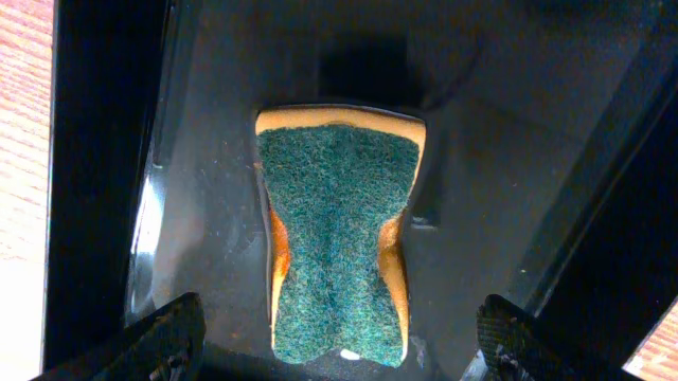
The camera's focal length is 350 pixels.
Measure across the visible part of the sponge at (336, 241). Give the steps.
Real span ≈ 8.6 cm
Endpoints: (333, 349), (340, 107)
Span in pixels = sqrt((340 - 333)^2 + (349 - 107)^2) = 242 px
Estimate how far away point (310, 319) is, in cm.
12.3
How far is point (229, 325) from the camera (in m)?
0.162
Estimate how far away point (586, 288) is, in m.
0.133
